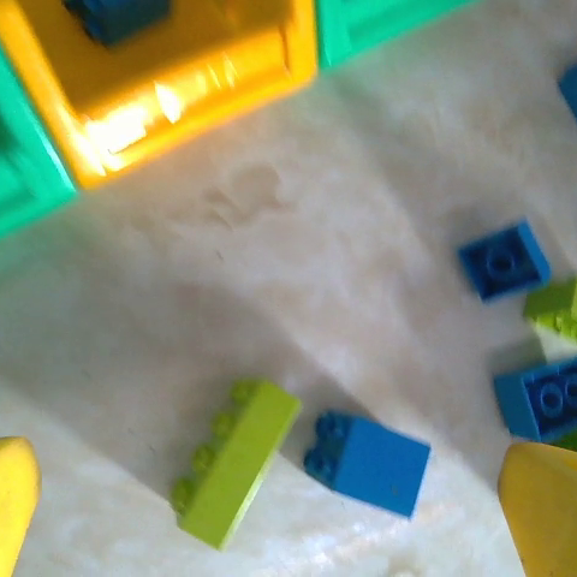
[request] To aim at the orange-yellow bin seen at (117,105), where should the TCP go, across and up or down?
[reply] Roughly 0.057 m left and 0.058 m up.
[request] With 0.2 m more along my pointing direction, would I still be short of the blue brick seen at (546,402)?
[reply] No.
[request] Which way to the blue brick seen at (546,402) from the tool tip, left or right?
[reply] Right, I think.
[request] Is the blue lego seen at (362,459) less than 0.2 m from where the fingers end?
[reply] Yes.
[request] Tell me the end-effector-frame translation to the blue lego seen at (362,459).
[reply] The hand-frame displacement from the fingertips to the blue lego seen at (362,459) is 0.039 m right, 0.074 m down and 0.075 m forward.
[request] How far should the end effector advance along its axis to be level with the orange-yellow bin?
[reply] 0.120 m in the pointing direction.
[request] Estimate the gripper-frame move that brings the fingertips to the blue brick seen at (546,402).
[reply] It's 0.141 m right, 0.082 m down and 0.121 m forward.
